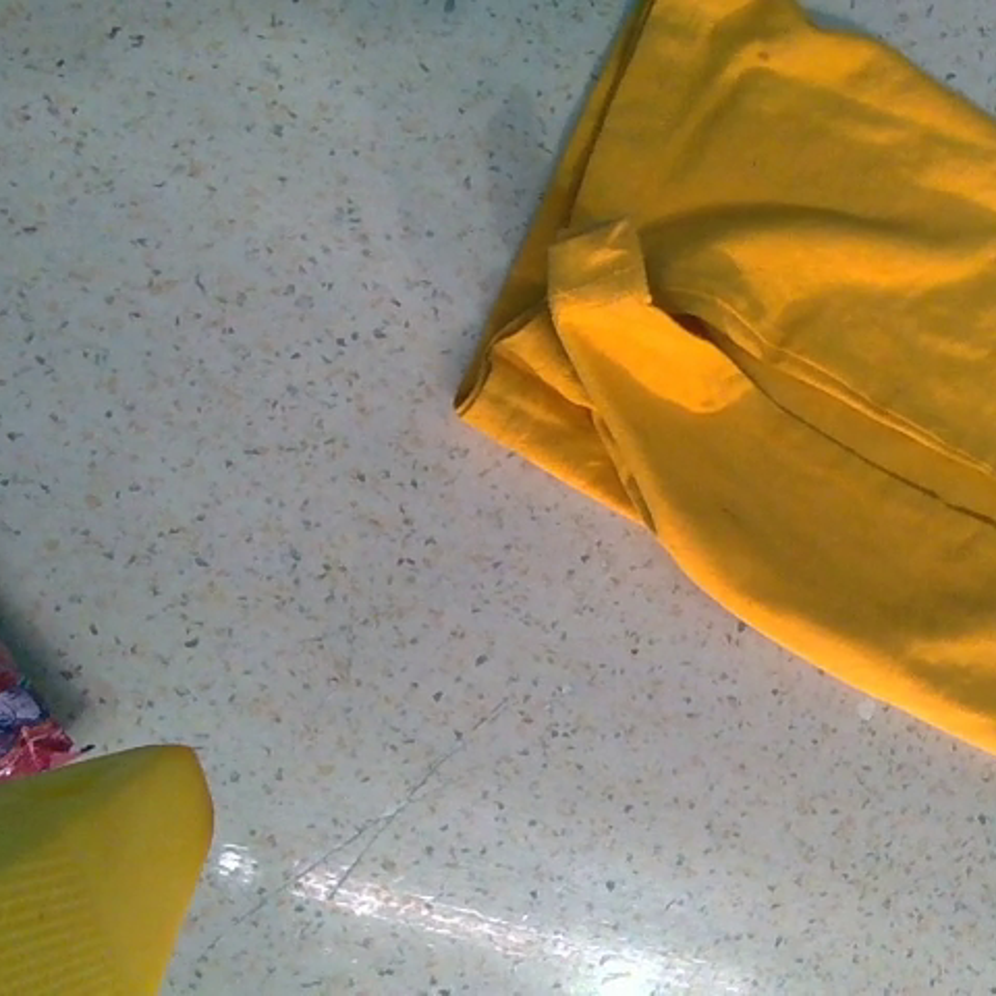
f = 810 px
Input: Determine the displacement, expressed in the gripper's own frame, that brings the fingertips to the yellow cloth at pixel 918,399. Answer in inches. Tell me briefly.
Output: Move 4.6 inches right, 1.3 inches down and 8.7 inches forward.
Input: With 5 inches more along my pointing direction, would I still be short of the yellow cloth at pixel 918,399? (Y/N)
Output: Y
